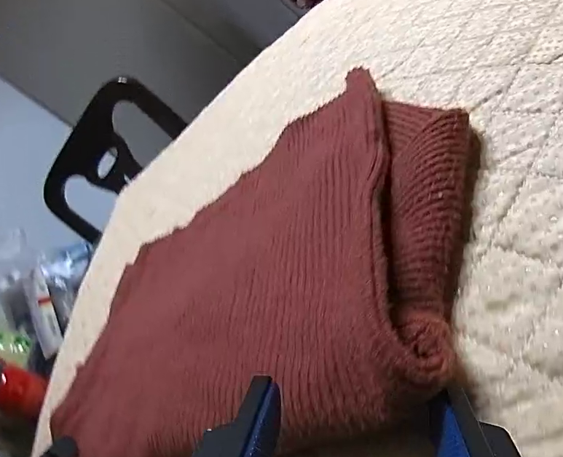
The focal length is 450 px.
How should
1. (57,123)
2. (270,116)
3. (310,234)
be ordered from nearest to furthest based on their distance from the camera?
1. (310,234)
2. (270,116)
3. (57,123)

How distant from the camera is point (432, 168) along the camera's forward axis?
144 mm

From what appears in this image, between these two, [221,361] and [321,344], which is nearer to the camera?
[321,344]

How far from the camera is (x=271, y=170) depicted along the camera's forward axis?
0.816ft

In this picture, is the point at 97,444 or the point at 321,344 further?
the point at 97,444

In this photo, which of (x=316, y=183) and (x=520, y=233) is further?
(x=316, y=183)

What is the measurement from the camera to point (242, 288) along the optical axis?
0.622 feet

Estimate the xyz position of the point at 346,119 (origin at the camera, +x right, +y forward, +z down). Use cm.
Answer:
(3.0, 20.9, -5.2)

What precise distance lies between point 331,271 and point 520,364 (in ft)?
0.218

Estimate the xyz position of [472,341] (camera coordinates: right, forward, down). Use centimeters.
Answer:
(5.2, 11.2, 3.1)

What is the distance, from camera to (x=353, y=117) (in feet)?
0.668

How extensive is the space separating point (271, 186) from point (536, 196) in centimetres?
14.0

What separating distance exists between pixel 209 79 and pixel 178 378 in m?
1.036

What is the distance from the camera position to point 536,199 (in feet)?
0.395

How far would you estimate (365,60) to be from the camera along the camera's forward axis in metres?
0.285

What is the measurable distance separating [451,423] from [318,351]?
48 mm

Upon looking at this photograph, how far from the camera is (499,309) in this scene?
11.0 cm

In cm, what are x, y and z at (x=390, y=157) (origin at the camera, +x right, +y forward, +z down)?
(4.0, 16.4, -2.7)

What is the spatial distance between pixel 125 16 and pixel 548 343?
1169mm

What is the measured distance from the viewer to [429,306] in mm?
121

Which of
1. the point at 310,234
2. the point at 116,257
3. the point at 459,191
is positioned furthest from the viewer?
the point at 116,257

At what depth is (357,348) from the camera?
0.372 feet

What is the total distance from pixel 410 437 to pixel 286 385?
1.62 inches
